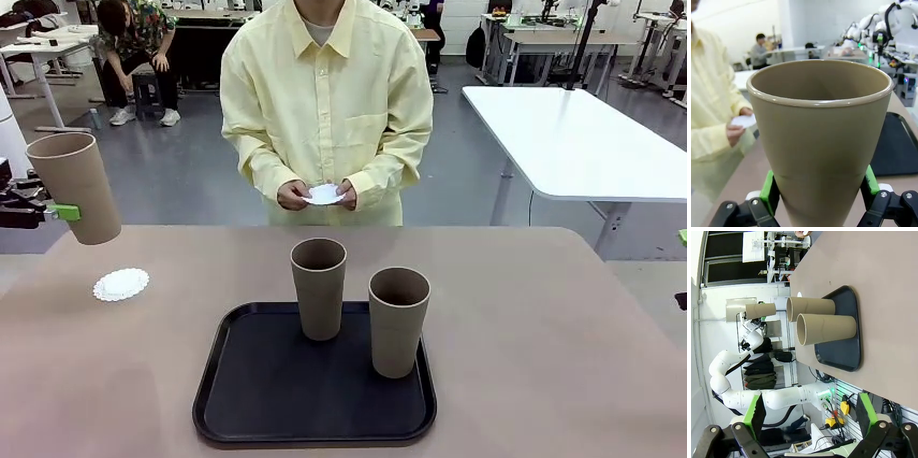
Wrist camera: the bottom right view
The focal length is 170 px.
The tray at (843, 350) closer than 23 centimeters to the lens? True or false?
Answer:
false
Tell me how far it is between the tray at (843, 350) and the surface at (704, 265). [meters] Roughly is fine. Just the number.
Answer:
4.48
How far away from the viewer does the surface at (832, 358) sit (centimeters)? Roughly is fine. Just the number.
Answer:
65
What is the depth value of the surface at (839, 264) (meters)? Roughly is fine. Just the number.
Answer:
0.52
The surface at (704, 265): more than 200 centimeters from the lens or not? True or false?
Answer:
true
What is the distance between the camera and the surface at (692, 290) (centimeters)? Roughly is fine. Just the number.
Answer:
314
